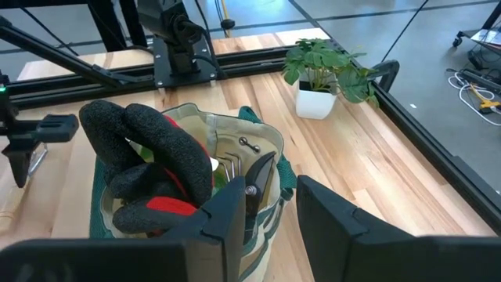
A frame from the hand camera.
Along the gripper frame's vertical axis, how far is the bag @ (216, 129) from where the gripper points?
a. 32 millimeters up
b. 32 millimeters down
b
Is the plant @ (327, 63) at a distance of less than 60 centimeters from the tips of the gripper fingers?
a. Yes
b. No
a
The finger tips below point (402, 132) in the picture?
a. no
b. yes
b
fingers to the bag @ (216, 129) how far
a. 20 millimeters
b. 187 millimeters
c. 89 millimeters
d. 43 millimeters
b
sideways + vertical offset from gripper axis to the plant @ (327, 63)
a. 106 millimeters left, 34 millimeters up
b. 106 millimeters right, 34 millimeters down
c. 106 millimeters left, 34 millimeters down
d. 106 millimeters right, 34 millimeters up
d
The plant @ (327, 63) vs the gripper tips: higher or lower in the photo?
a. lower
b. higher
b
